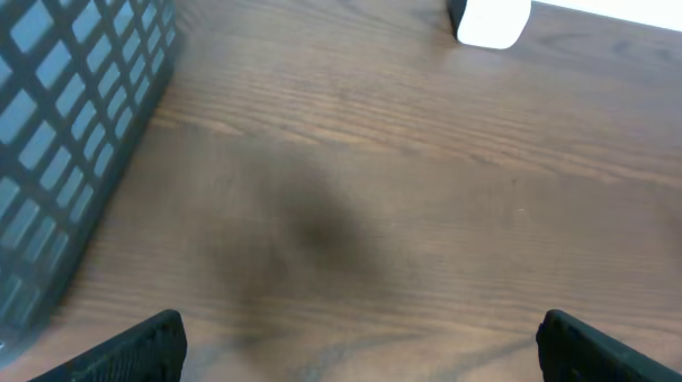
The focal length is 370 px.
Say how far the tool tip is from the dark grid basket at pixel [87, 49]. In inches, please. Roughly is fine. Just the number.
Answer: 9
